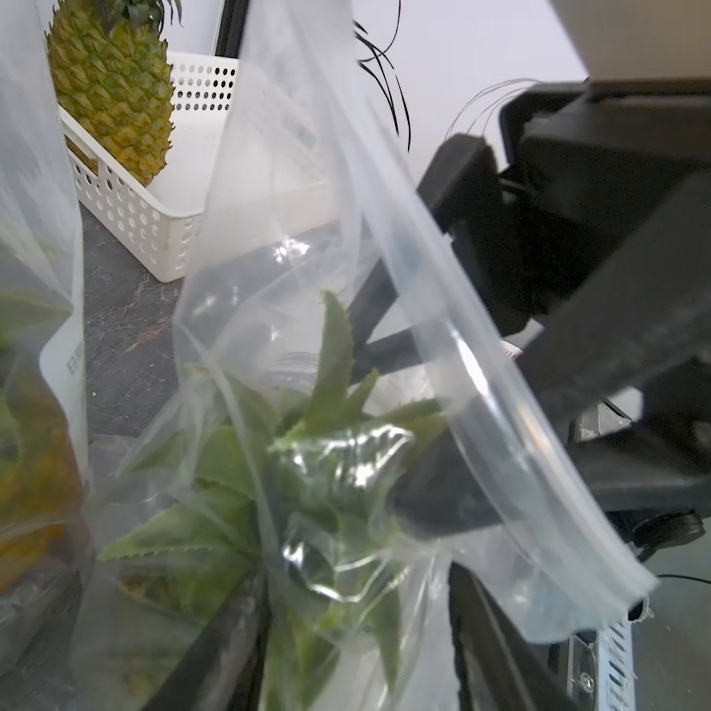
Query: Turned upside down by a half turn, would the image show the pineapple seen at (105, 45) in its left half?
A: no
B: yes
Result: A
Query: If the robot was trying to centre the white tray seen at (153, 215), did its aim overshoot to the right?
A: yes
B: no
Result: A
